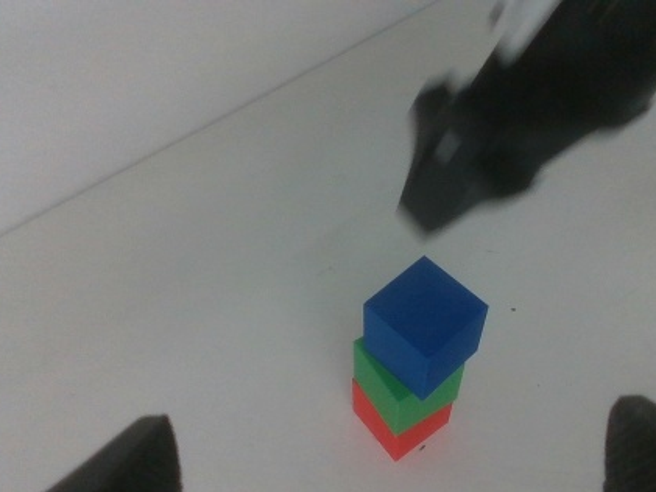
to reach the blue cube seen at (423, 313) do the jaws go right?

Yes

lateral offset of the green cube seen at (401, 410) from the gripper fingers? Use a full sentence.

The lateral move that lines the hand up with the green cube seen at (401, 410) is 1.2 cm right.

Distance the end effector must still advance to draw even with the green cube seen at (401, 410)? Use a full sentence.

Counting only the direction the gripper points, the green cube seen at (401, 410) is ahead of the jaw tips by 26.5 cm.

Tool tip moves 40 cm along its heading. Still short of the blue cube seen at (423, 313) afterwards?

No

